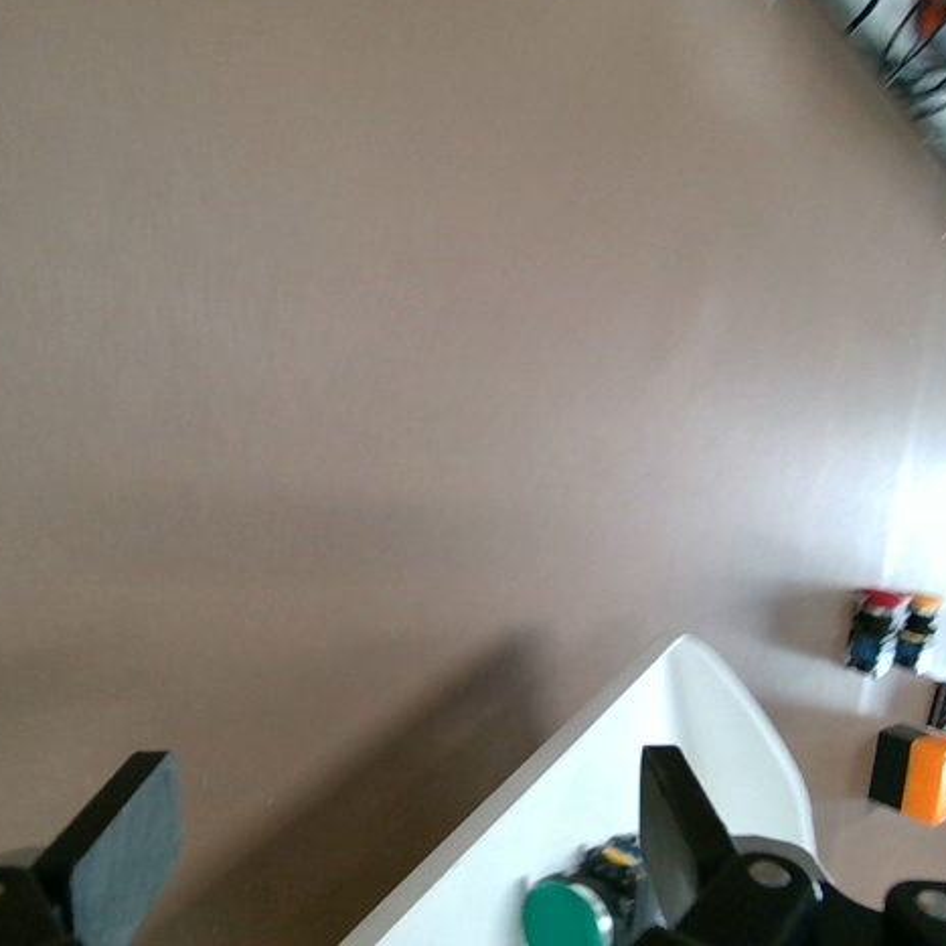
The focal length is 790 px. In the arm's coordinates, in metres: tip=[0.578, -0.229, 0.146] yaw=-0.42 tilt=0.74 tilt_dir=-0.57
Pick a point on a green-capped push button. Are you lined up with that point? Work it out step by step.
Green-capped push button: at (566, 914)
Going straight down, the gripper lands at: (144, 590)
Offset right in the image ≈ 0.131 m
Offset up in the image ≈ -0.155 m
Image right, in the arm's axes = (cos(yaw), sin(yaw)) = (cos(-0.42), sin(-0.42)) = (0.913, -0.408)
Image up, in the arm's axes = (-sin(yaw), cos(yaw)) = (0.408, 0.913)
Move = offset right · image right + offset up · image up = 0.131 · (0.913, -0.408) + (-0.155) · (0.408, 0.913) = (0.056, -0.195) m
Target = tip + move = (0.578, -0.229) + (0.056, -0.195) = (0.634, -0.424) m
Length of the move = √(0.056² + (-0.195)²) = 0.203 m
Lined up (within 0.02 m)? 0.203 ≥ 0.02, so no
